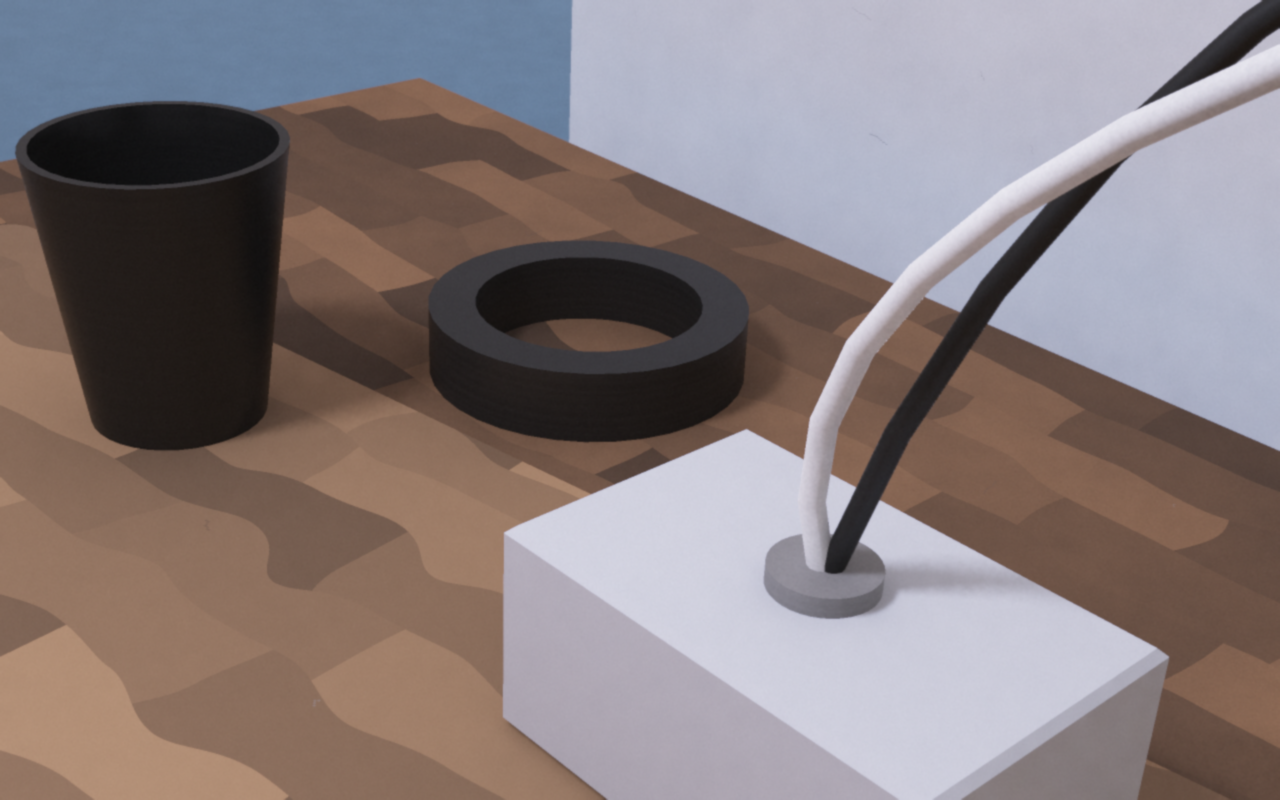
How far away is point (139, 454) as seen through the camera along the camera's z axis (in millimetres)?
513

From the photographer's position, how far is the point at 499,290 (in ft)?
1.942

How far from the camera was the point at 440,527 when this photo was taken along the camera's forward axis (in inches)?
19.05

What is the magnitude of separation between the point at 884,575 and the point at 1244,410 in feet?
1.222

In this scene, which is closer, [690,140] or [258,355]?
[258,355]

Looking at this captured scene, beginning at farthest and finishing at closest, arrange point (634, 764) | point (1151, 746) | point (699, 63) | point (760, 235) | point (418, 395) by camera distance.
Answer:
point (699, 63), point (760, 235), point (418, 395), point (1151, 746), point (634, 764)

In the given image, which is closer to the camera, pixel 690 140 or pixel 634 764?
pixel 634 764

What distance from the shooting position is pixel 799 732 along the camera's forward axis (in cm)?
32.4

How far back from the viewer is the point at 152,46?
295.4 centimetres

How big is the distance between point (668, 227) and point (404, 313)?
0.133 meters

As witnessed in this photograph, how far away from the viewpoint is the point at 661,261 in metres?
0.604

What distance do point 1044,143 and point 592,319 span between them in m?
0.227

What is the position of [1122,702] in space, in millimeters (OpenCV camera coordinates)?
(97, 61, 343)

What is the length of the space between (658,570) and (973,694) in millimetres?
73

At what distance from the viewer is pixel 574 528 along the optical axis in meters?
0.382

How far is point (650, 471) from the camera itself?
1.331 feet

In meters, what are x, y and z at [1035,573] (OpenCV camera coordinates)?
(0.111, 0.049, 0.479)
